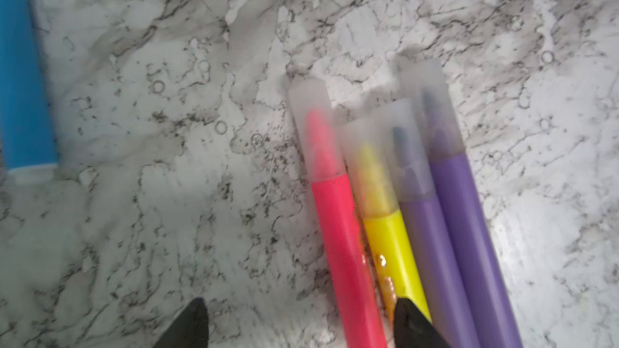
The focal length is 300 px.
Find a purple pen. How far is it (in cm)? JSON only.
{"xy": [423, 80], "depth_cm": 12.0}
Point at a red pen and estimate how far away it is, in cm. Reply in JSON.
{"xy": [307, 95], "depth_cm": 12.2}
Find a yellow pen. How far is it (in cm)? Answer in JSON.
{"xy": [399, 281], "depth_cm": 11.2}
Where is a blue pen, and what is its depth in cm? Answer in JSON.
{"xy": [24, 121], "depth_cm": 11.2}
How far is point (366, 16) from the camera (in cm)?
12.5
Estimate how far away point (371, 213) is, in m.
0.115
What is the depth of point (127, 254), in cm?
12.4
